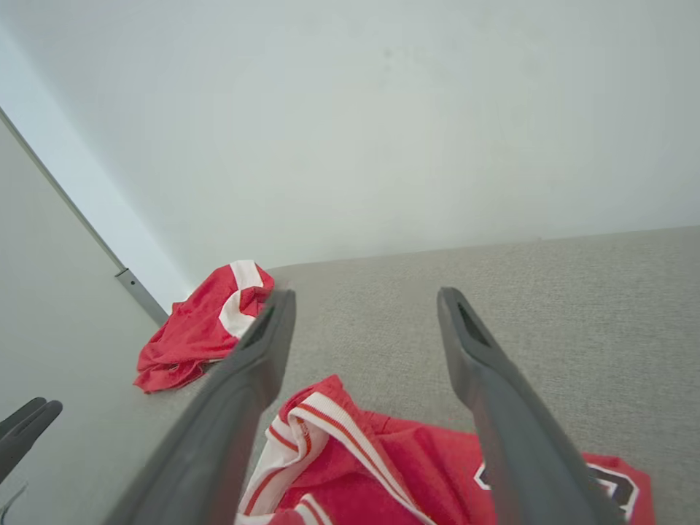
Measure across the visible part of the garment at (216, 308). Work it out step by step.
Actual span ≈ 22.8 cm
Edge pixels: (154, 391), (252, 261)
Span in the image = √((252 − 154)² + (391 − 261)²) = 163 px
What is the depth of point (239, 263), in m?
0.557
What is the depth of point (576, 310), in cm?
28.0
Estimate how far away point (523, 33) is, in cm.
43.3
